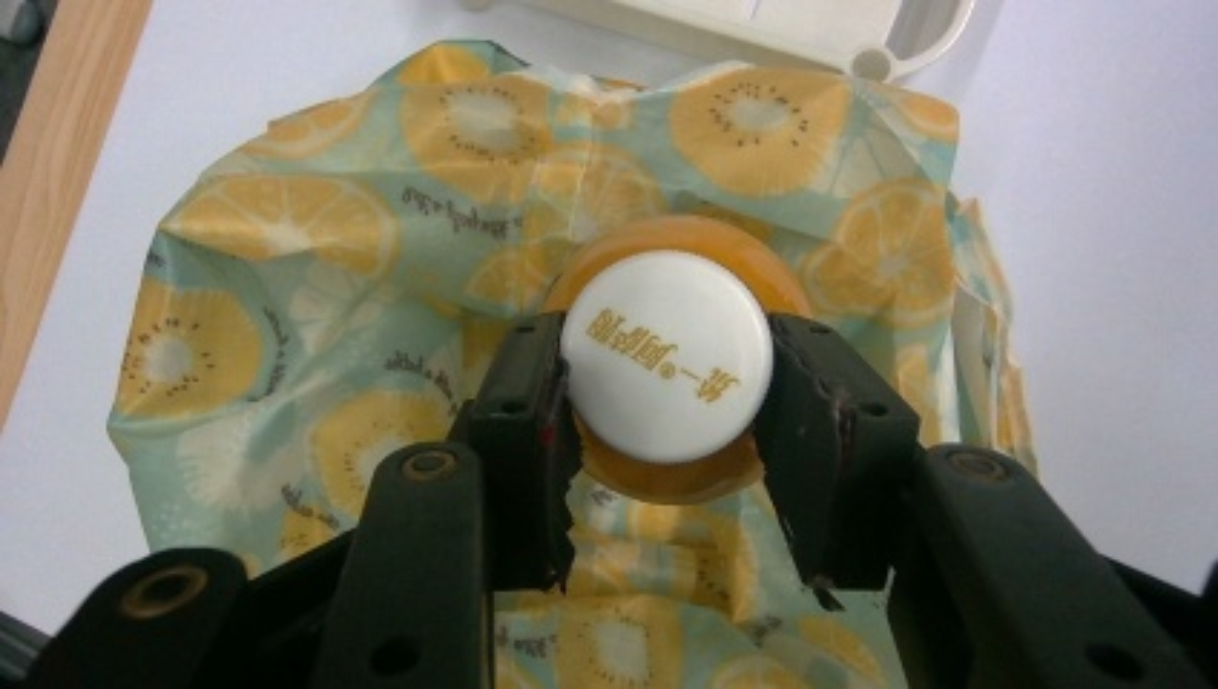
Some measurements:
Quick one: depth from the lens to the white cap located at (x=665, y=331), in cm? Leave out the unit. 9.4
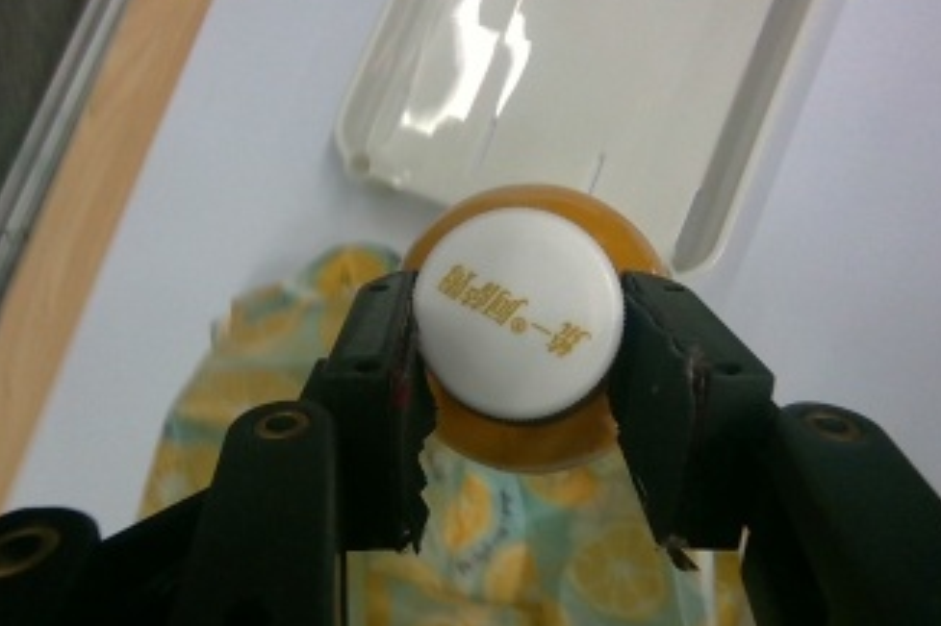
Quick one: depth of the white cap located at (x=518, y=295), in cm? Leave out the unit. 9.5
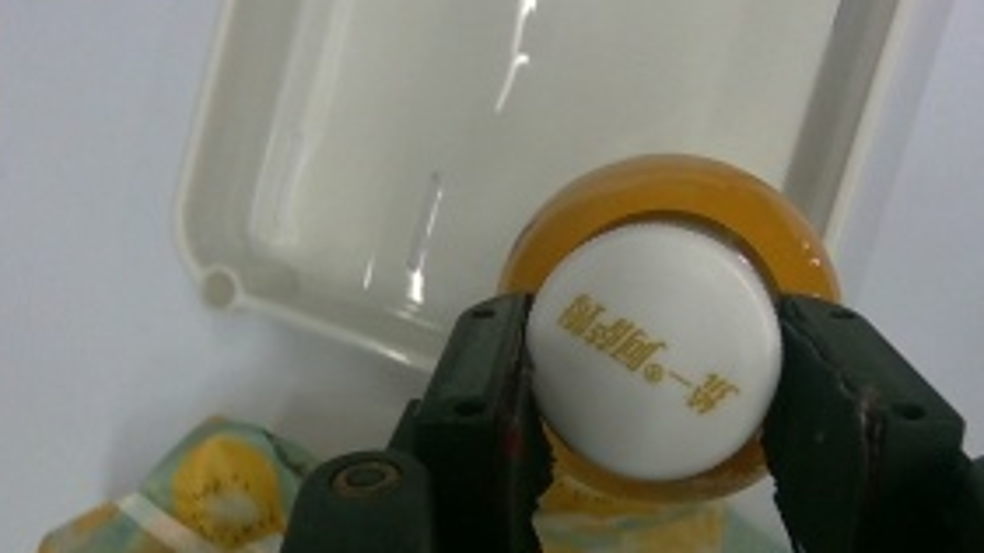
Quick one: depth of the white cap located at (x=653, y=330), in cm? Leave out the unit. 9.4
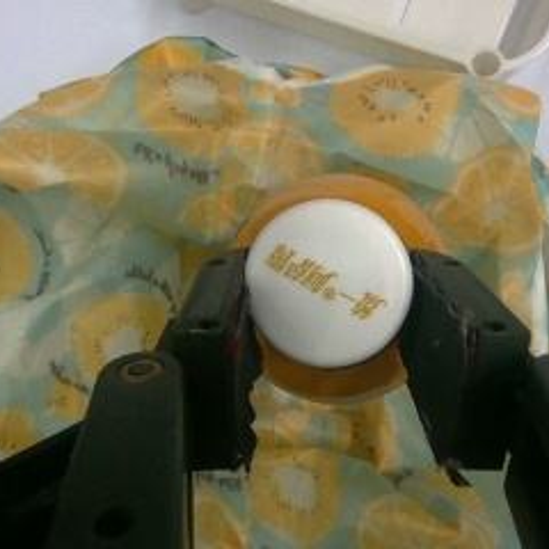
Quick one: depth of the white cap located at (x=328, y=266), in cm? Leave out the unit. 9.4
